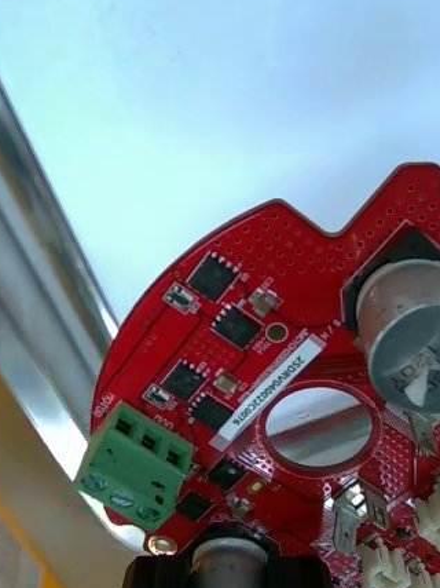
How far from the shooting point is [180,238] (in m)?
0.164

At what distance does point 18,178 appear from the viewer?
0.149 metres

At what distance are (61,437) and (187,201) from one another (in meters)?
0.098

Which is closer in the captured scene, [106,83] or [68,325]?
[106,83]

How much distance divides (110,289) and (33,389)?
0.151 ft

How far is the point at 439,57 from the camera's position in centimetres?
14.9

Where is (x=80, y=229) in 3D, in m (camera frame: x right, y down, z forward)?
(-0.041, -0.019, 0.159)

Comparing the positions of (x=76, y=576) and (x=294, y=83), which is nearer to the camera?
(x=294, y=83)

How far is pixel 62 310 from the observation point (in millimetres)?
169

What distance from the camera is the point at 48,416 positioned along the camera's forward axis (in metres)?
0.188

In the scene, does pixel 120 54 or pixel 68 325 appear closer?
pixel 120 54

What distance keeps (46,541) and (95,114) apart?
0.555ft

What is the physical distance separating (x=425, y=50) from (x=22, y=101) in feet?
0.355

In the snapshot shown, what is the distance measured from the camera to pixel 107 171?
0.153 m

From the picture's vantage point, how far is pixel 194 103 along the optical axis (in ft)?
0.483

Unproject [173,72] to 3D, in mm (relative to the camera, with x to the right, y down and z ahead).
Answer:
(-12, -58, 143)

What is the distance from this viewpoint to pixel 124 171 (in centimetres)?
15.3
